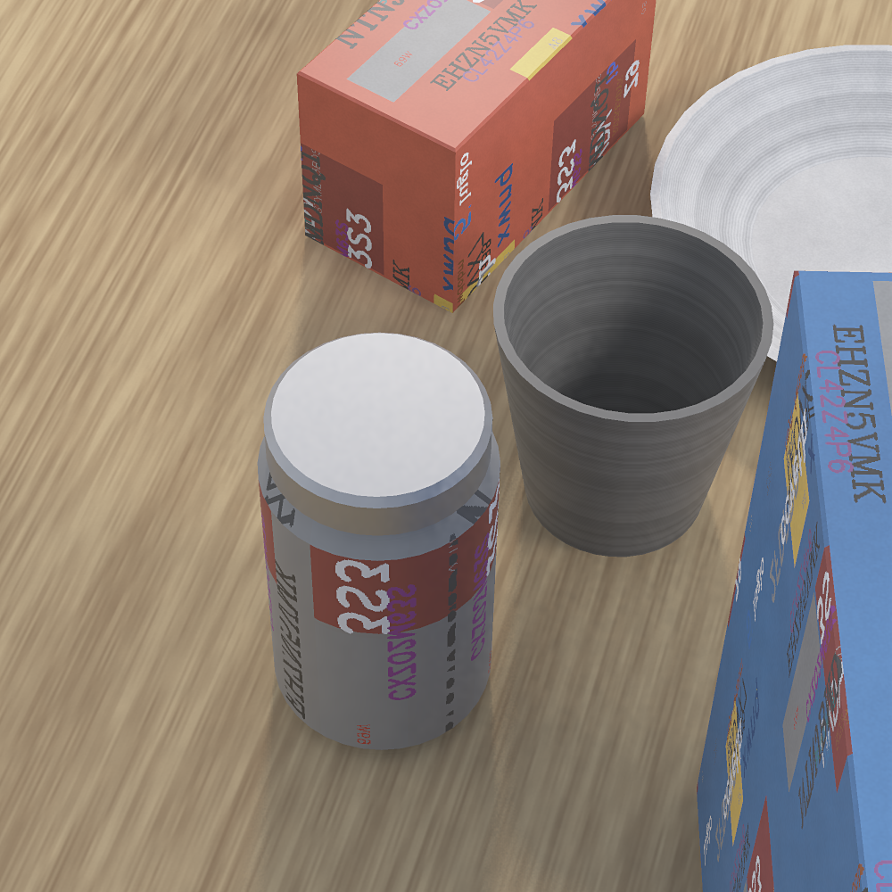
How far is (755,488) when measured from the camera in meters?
0.519

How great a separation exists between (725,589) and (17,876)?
0.724 feet

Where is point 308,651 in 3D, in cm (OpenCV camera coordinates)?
(-3.7, 5.5, 60.1)

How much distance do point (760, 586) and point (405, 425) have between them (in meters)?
0.103

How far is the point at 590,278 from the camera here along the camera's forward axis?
670mm

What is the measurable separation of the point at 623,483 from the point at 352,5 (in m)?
0.276

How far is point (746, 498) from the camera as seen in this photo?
0.693 meters

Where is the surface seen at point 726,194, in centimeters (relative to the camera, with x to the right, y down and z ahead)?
(9.5, -8.5, 76.2)

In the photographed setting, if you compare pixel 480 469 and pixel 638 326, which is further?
pixel 638 326

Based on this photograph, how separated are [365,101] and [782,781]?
11.94 inches

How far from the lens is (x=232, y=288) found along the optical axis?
0.746 meters

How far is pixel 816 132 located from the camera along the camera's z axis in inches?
30.82

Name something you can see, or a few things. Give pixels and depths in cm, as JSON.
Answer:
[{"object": "cup", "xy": [626, 352], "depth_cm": 69.1}]

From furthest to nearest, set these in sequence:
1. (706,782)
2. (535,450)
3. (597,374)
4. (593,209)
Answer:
1. (593,209)
2. (597,374)
3. (535,450)
4. (706,782)

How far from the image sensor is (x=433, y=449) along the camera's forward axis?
0.556 metres

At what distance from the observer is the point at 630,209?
0.771 meters

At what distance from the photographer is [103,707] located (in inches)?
25.29

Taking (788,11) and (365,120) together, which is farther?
(788,11)
